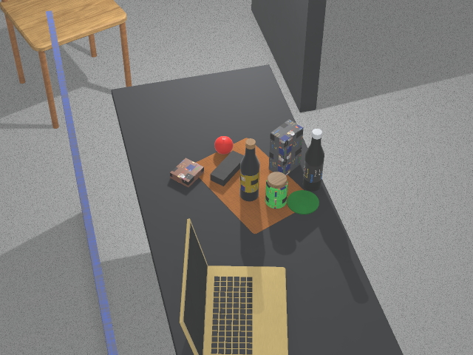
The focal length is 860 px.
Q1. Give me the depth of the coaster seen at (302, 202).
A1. The depth is 8.9 feet.

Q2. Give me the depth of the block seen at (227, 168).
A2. The depth is 9.2 feet.

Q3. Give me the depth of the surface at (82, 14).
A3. The depth is 12.2 feet.

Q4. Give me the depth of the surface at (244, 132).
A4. The depth is 9.7 feet.

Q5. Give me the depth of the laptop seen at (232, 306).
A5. The depth is 8.0 feet.

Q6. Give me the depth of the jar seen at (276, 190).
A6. The depth is 8.7 feet.

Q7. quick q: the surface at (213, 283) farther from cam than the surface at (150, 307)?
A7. nope

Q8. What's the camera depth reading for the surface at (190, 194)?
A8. That's 9.0 feet.

